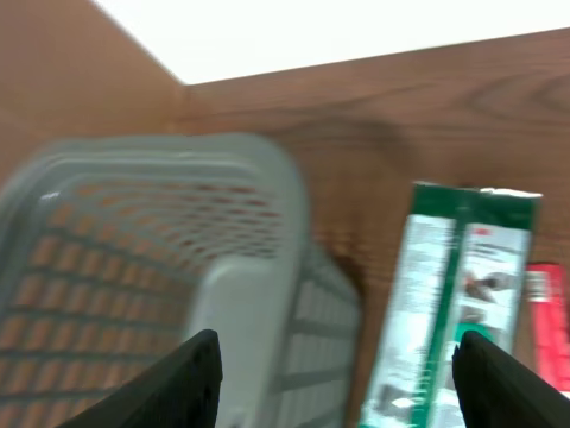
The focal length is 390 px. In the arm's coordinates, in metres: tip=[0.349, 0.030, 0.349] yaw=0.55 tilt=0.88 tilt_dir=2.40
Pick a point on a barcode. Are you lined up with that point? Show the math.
Barcode: at (538, 287)
Going straight down, the gripper lands at: (435, 365)
Error right in the image ≈ 0.110 m
Error up in the image ≈ 0.077 m
Image right, in the arm's axes = (cos(yaw), sin(yaw)) = (cos(0.55), sin(0.55)) = (0.853, 0.523)
Image up, in the arm's axes = (-sin(yaw), cos(yaw)) = (-0.523, 0.853)
Move = error right × image right + error up × image up = 0.110 × (0.853, 0.523) + 0.077 × (-0.523, 0.853) = (0.054, 0.123) m
New position = tip + move = (0.349, 0.030) + (0.054, 0.123) = (0.403, 0.153) m
Distance to move = √(0.054² + 0.123²) = 0.134 m
Lined up (within 0.02 m)? 0.134 ≥ 0.02, so no
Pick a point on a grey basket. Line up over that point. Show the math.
Grey basket: at (145, 245)
Going straight down, the gripper lands at: (435, 365)
Error right in the image ≈ -0.313 m
Error up in the image ≈ 0.127 m
Image right, in the arm's axes = (cos(yaw), sin(yaw)) = (cos(0.55), sin(0.55)) = (0.853, 0.523)
Image up, in the arm's axes = (-sin(yaw), cos(yaw)) = (-0.523, 0.853)
Move = error right × image right + error up × image up = -0.313 × (0.853, 0.523) + 0.127 × (-0.523, 0.853) = (-0.333, -0.055) m
New position = tip + move = (0.349, 0.030) + (-0.333, -0.055) = (0.016, -0.025) m
Distance to move = √((-0.333)² + (-0.055)²) = 0.338 m
Lined up before the move (within 0.02 m)? 0.338 ≥ 0.02, so no
